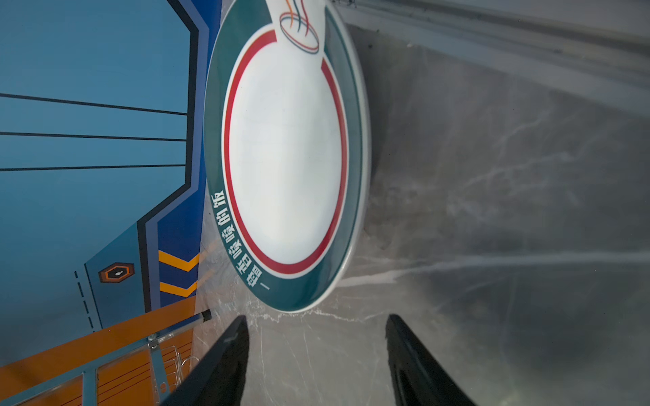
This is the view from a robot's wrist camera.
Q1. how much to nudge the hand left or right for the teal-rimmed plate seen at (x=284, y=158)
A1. Left by 22 mm

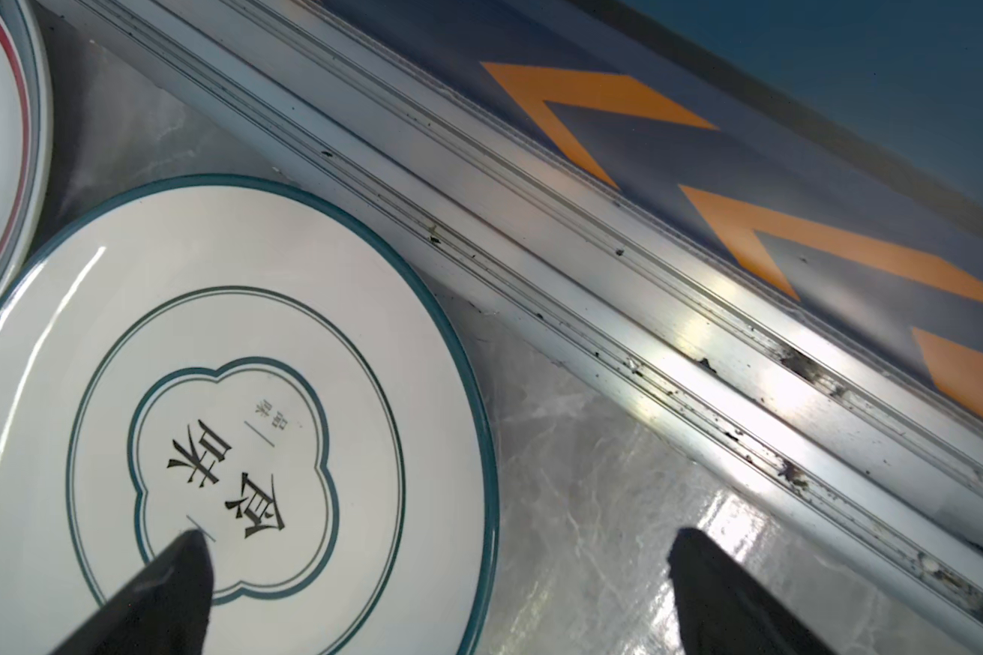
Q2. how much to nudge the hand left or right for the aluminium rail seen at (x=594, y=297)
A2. Right by 59 mm

